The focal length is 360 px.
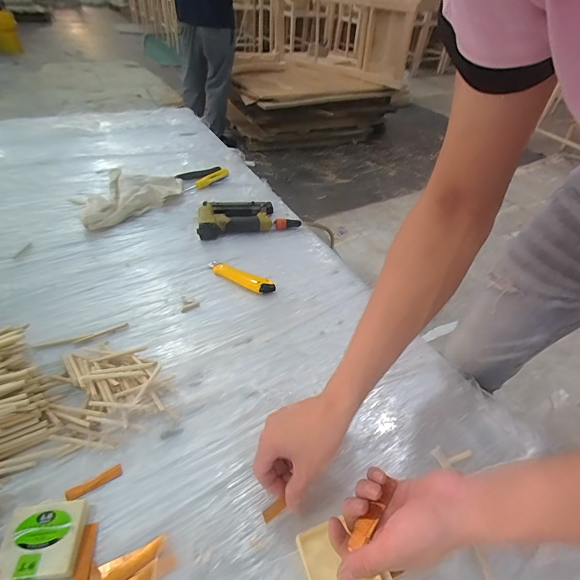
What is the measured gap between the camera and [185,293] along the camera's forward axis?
690 mm

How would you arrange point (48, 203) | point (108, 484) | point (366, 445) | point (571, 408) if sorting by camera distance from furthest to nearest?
point (571, 408)
point (48, 203)
point (366, 445)
point (108, 484)

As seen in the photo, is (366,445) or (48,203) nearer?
(366,445)

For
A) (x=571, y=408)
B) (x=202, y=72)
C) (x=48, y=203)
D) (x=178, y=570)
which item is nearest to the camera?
(x=178, y=570)

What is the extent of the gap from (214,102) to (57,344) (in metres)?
2.408

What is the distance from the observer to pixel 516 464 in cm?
31.3

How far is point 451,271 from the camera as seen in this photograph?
0.375 m

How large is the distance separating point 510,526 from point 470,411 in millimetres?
291

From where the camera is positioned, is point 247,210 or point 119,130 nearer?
point 247,210

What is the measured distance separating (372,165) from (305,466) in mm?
2524

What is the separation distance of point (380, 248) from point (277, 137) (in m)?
1.326

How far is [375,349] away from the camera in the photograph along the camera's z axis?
1.246ft

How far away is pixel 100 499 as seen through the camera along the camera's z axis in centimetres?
42.4

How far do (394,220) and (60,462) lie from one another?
1854mm

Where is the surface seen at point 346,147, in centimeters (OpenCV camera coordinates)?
(42.9, -107.9, 270.0)

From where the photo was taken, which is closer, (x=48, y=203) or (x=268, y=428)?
(x=268, y=428)

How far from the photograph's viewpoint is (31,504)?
41.3cm

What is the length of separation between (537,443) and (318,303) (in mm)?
407

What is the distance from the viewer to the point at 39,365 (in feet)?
1.819

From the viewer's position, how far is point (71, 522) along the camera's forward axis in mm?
394

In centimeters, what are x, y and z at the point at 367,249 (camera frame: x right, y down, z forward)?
(38.9, -20.2, 179.9)

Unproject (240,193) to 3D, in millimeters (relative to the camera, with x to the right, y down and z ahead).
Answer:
(-136, -263, 974)

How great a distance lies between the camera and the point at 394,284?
14.93 inches
